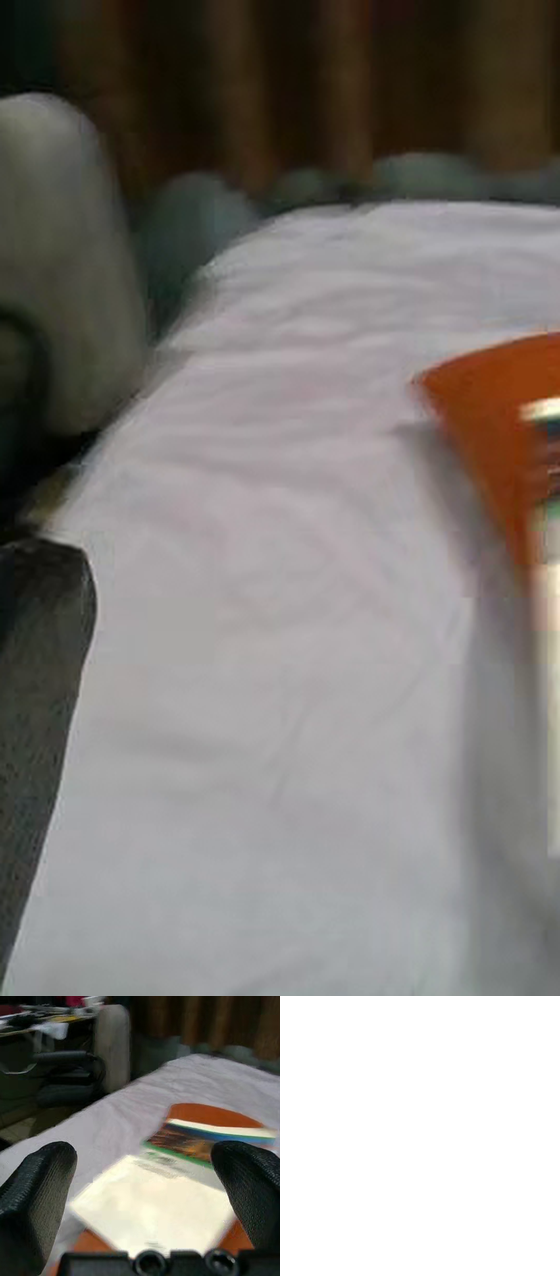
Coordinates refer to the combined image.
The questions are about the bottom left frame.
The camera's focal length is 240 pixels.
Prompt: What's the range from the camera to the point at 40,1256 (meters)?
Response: 0.07 meters

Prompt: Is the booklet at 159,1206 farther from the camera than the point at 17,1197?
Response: yes

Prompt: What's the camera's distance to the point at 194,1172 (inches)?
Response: 13 inches

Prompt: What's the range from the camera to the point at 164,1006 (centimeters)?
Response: 106 centimeters

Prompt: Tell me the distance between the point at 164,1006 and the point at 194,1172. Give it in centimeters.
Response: 96 centimeters

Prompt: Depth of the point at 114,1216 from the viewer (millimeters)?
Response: 301 millimeters

